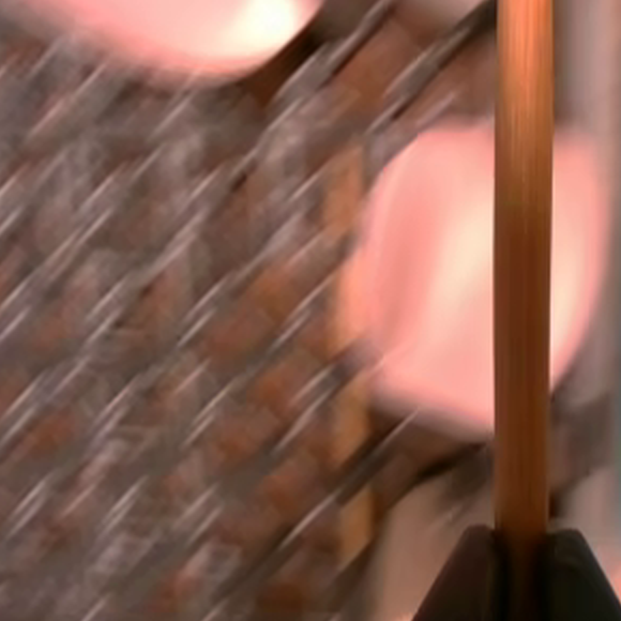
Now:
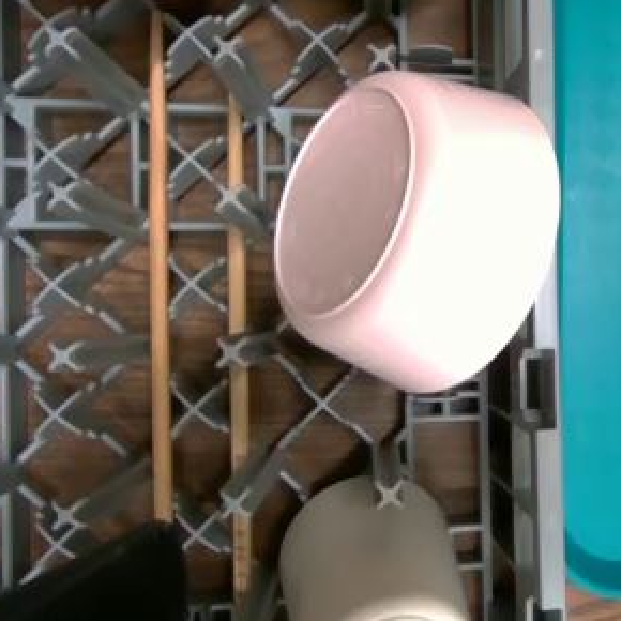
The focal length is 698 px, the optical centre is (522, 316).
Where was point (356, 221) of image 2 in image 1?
[403, 277]
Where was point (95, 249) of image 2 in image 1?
[244, 260]
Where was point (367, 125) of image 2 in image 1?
[417, 181]
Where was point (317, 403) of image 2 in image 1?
hidden
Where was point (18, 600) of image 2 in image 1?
on the gripper
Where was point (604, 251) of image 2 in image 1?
out of view
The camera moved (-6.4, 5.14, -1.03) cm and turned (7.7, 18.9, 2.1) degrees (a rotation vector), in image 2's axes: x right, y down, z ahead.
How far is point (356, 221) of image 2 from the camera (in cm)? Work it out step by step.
In image 1: (403, 277)
Lens distortion: small
Corrected for the turn = (403, 277) rotated by (-7.7, -18.9, -2.1) degrees = (141, 382)
Shift in x = 141 − 356 = -215 px
Pixels from centre = 141 − 522 = -381 px
Depth = (focal length × move right − pixels from centre × move ahead) ÷ shift = (698 × (-6.4) − (-381) × (-1.03)) ÷ (-215) = (-4467.2 − 392.43) ÷ (-215) = -4859.63 ÷ (-215) = 22.6 cm
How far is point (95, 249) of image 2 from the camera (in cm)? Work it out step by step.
In image 1: (244, 260)
Lens distortion: small
Corrected for the turn = (244, 260) rotated by (-7.7, -18.9, -2.1) degrees = (-77, 370)
Shift in x = -77 − 95 = -172 px
Pixels from centre = -77 − 522 = -599 px
Depth = (focal length × move right − pixels from centre × move ahead) ÷ shift = (698 × (-6.4) − (-599) × (-1.03)) ÷ (-172) = (-4467.2 − 616.97) ÷ (-172) = -5084.17 ÷ (-172) = 29.6 cm
